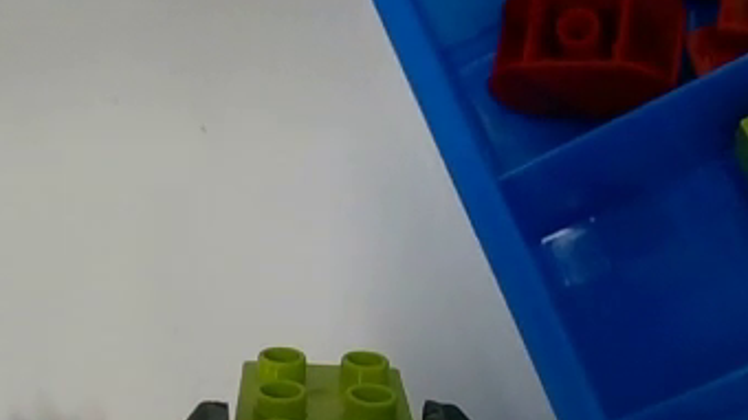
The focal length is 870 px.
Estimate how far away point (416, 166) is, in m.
0.347
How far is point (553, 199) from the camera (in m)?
0.284
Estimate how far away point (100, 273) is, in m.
0.395
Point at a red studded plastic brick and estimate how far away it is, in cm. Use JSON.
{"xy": [586, 47], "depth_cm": 28.1}
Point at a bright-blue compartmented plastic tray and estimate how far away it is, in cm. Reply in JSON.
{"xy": [665, 311], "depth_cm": 29.0}
